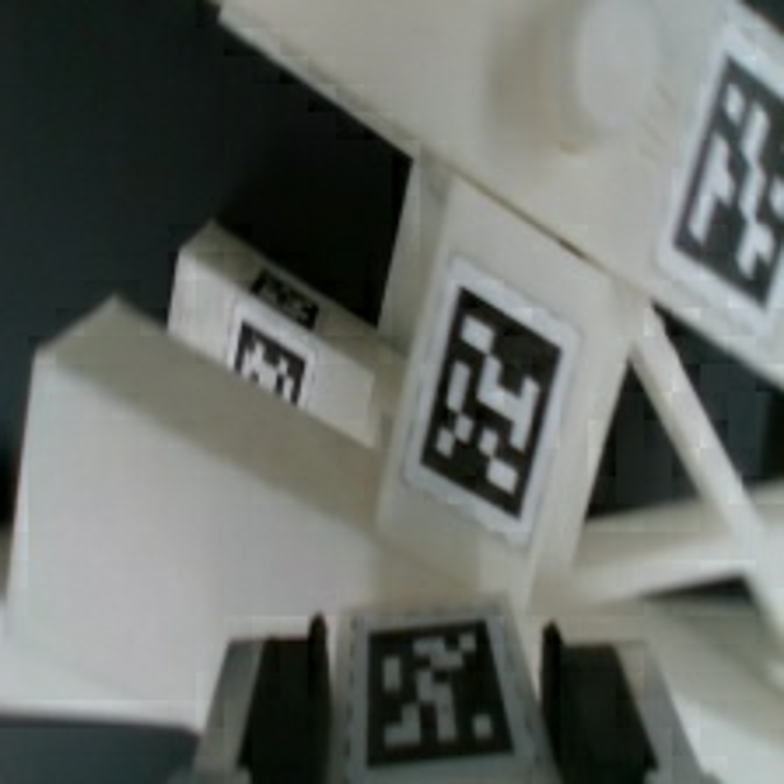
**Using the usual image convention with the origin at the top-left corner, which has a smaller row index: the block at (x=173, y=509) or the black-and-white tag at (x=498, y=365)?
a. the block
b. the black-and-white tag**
b

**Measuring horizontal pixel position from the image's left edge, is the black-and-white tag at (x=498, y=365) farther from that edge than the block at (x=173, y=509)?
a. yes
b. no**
a

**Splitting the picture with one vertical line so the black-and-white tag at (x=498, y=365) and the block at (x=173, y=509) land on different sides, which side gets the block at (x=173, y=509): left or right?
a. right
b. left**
b

